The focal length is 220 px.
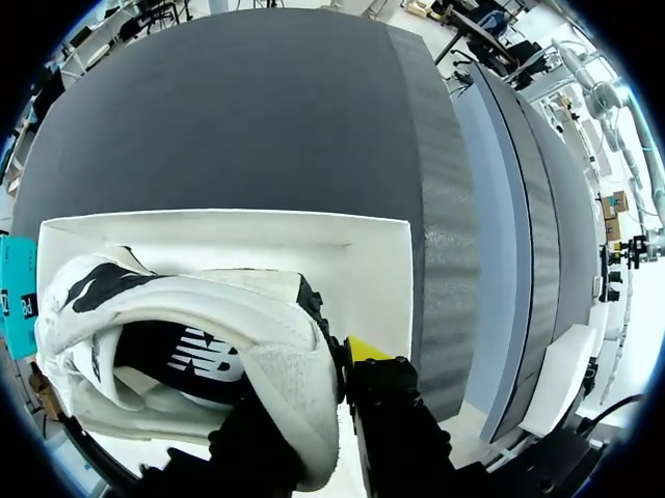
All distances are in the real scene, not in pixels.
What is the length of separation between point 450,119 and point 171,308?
49.8 centimetres

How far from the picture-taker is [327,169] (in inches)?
10.68

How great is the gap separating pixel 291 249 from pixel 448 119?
393 millimetres

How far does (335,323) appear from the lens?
0.25m

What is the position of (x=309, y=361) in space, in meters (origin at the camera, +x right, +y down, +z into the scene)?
(-0.007, 0.037, 0.069)

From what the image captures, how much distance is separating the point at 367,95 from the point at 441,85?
0.758 feet

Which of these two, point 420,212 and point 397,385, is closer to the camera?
point 397,385

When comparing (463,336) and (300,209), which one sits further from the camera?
(463,336)

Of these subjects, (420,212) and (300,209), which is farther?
(420,212)

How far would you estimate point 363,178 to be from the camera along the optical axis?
0.917 feet

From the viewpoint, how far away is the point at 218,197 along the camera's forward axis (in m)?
0.24

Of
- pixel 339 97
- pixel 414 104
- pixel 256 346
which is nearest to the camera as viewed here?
pixel 256 346

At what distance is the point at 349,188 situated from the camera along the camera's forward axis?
10.81 inches

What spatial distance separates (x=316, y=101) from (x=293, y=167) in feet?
0.42

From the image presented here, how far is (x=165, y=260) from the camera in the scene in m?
0.19

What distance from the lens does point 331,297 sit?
254mm

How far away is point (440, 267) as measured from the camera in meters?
0.29

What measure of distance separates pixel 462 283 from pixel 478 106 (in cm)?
64.4

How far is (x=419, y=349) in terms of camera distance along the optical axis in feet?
0.91

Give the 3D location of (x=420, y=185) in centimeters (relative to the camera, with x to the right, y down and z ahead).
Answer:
(13.4, -10.3, 29.7)

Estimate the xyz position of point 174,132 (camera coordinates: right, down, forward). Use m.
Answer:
(-0.240, -0.187, 0.233)

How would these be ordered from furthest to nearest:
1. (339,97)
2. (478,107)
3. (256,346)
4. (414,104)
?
(478,107), (414,104), (339,97), (256,346)

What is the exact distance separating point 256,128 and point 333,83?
0.517ft
